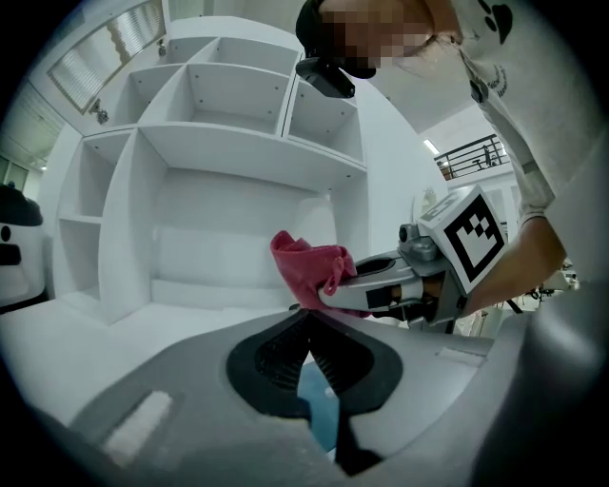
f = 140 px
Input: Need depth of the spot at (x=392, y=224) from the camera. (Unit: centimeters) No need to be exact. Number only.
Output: 81
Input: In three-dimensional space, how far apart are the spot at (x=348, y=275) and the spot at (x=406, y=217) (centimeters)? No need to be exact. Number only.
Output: 100
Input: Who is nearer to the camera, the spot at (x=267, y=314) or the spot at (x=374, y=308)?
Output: spot at (x=374, y=308)
